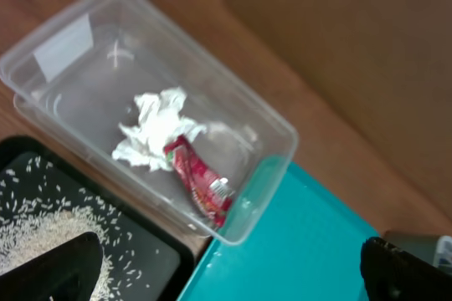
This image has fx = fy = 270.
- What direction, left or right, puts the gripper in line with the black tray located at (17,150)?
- Left
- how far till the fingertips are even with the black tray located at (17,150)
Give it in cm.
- ~23 cm
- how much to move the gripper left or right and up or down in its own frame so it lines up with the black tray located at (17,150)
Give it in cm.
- Left by 27 cm; down by 7 cm
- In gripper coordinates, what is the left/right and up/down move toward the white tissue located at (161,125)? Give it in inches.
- Left by 4 in; down by 2 in
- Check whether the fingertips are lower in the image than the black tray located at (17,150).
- Yes
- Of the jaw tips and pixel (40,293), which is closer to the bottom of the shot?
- Pixel (40,293)
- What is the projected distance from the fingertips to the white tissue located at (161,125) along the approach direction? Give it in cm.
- ~27 cm
